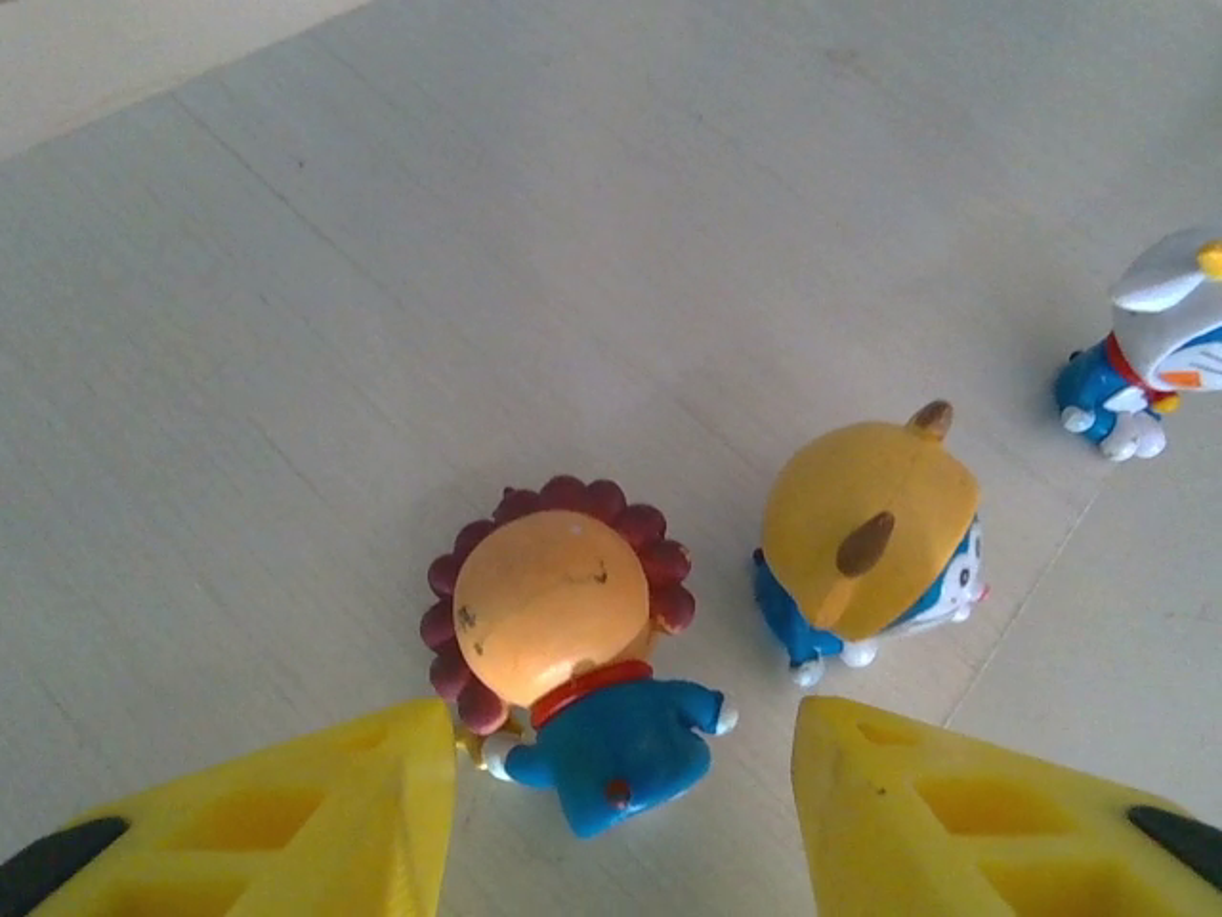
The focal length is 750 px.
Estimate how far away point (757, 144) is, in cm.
17.7
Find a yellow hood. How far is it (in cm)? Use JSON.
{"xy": [869, 545], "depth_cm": 8.7}
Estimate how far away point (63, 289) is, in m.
0.133
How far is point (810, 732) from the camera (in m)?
0.085
